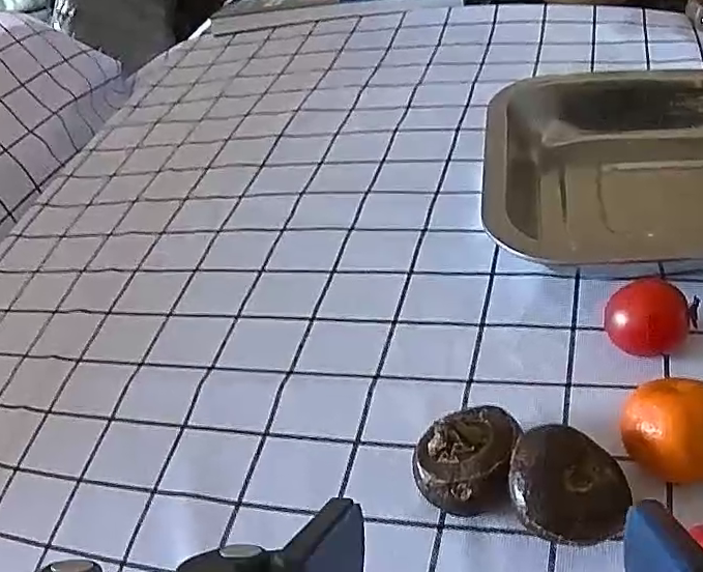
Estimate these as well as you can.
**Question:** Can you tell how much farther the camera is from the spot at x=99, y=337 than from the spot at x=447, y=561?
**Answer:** 14.3 centimetres

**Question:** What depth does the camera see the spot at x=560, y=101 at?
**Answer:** 44.8 centimetres

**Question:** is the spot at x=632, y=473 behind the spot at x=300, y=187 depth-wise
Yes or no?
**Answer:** no

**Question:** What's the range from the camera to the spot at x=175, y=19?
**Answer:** 91.7 centimetres

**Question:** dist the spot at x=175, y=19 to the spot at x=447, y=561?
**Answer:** 82.7 centimetres

